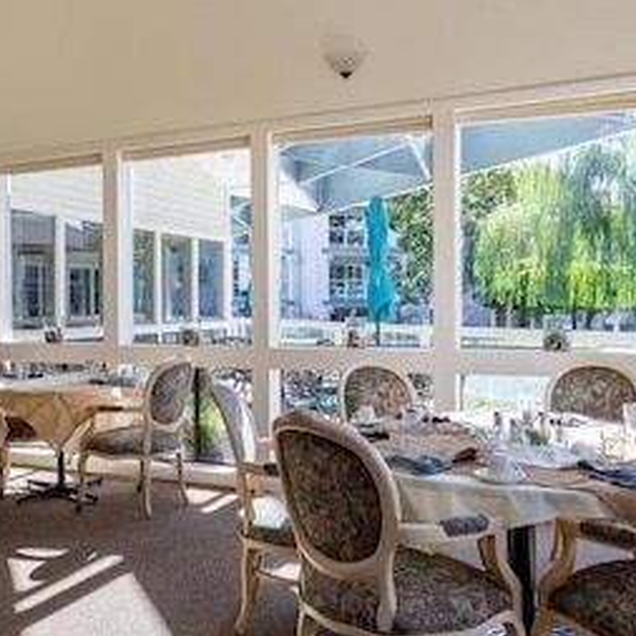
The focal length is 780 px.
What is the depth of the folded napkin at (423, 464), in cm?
269.8
